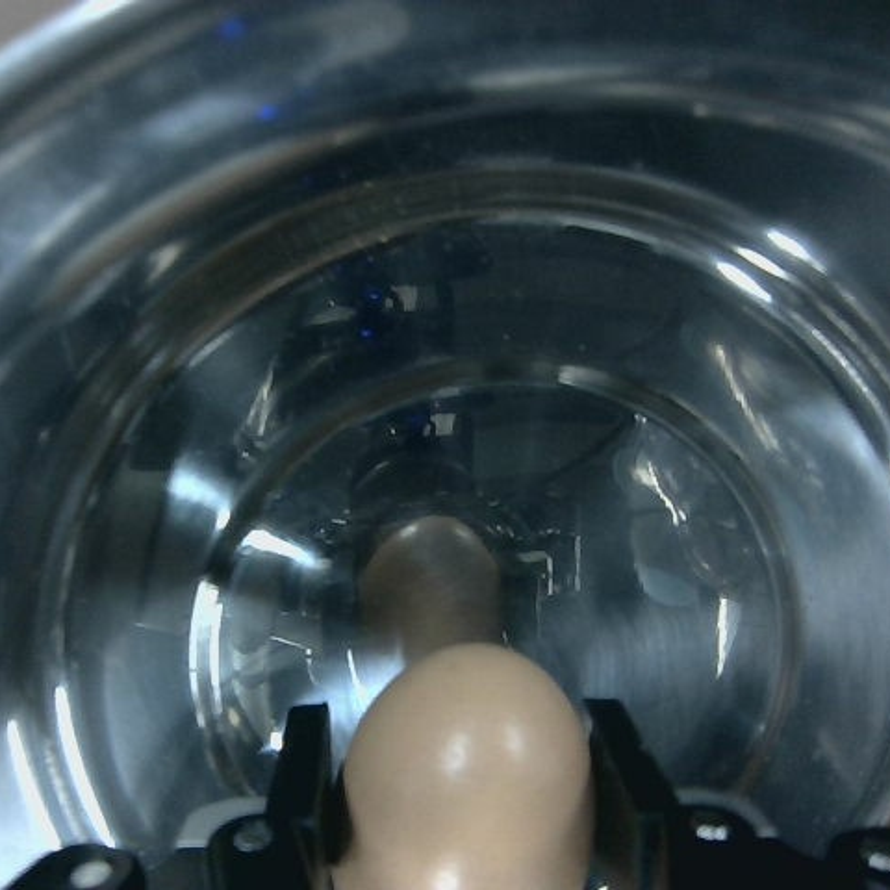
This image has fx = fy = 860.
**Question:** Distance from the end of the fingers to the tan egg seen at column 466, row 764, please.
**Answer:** Around 1.1 in to the tan egg seen at column 466, row 764.

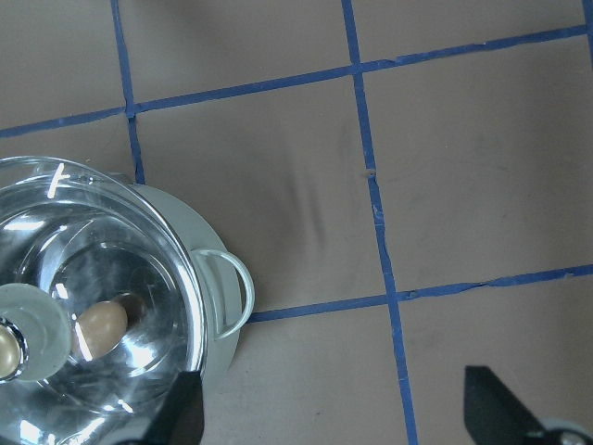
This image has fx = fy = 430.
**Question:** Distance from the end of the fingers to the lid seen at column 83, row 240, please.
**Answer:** Around 13.0 in to the lid seen at column 83, row 240.

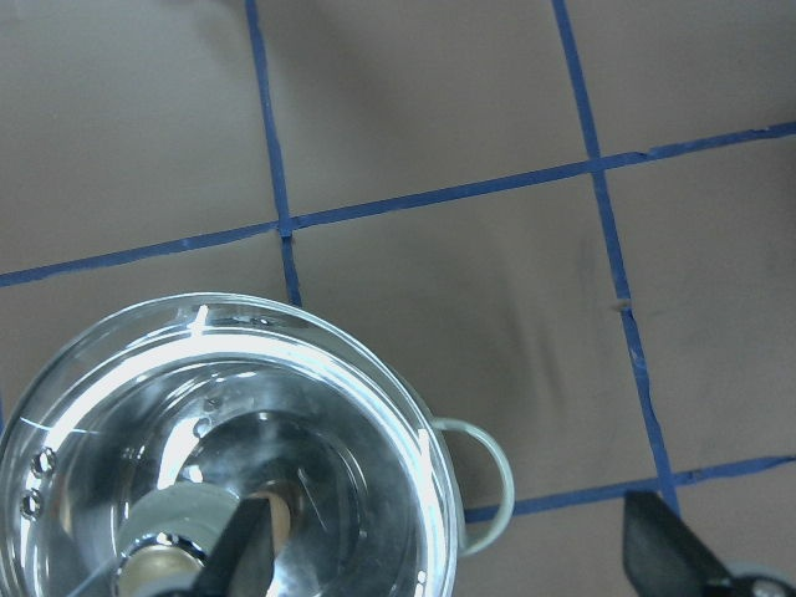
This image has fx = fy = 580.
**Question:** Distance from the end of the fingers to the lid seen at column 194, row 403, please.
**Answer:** Around 10.1 in to the lid seen at column 194, row 403.

